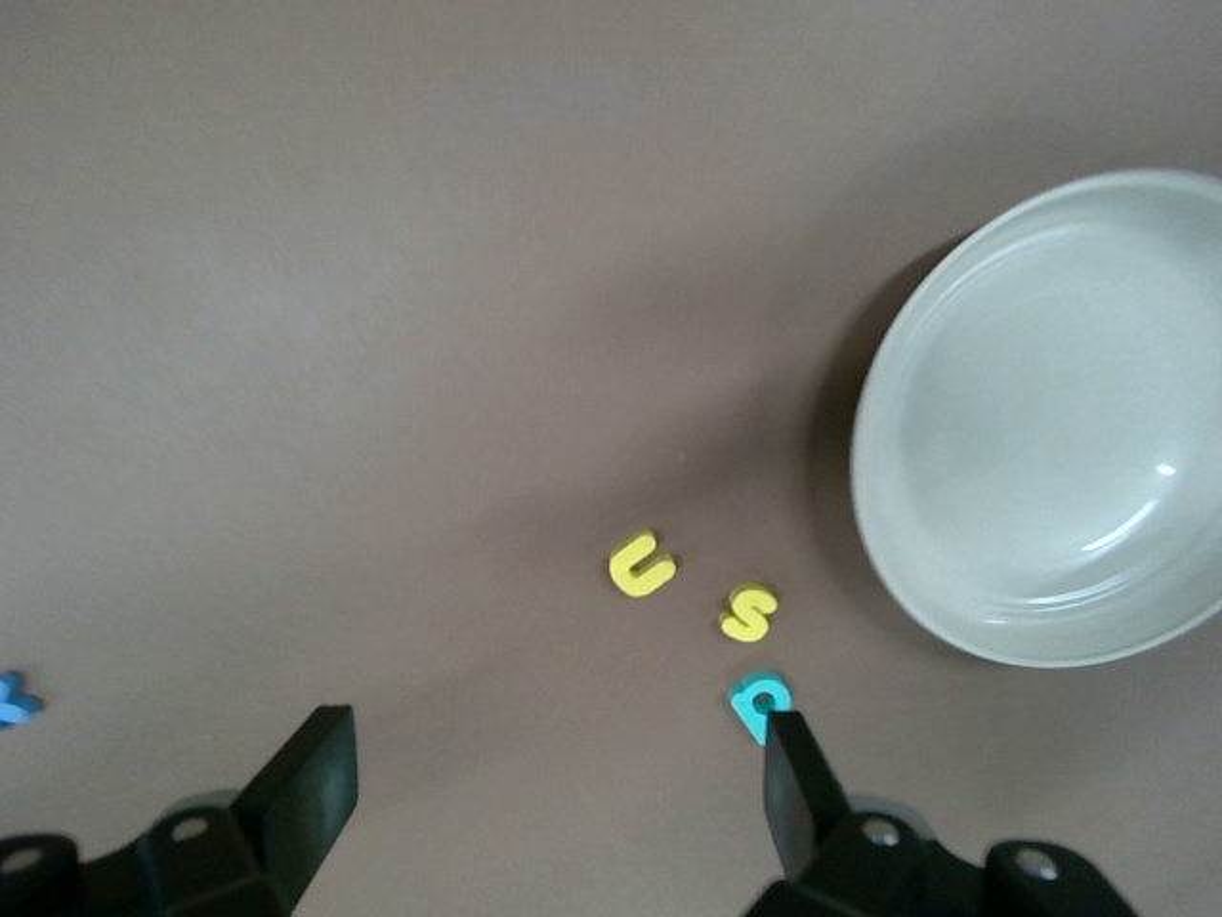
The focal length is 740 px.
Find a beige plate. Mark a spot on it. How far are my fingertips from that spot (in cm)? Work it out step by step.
Where the fingertips would meet: at (567, 730), depth ≈ 16.4 cm
Beige plate: at (1041, 421), depth ≈ 30.7 cm
Forward = object depth - fingertip depth = 30.7 - 16.4 = 14.3 cm
Right of the fingertips ≈ 18.9 cm
Down from the fingertips ≈ -7.7 cm
Straight-line distance = √(forward² + right² + down²) = √(14.3² + 18.9² + (-7.7)²) = 24.9 cm
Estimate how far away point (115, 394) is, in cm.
28.6
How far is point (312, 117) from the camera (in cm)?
26.6
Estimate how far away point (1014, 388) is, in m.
0.303
